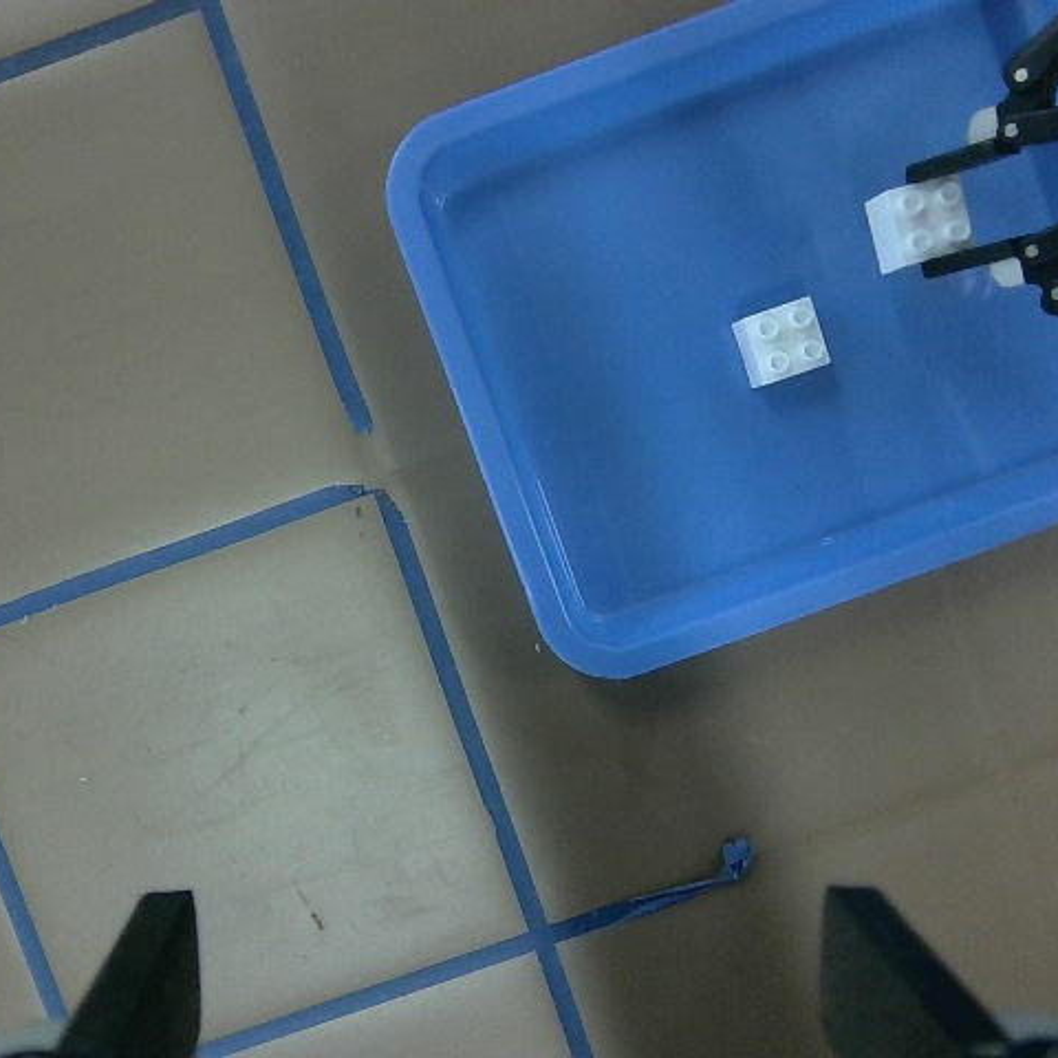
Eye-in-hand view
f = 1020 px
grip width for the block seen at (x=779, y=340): 3.7 centimeters
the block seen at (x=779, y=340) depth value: 46.5 centimeters
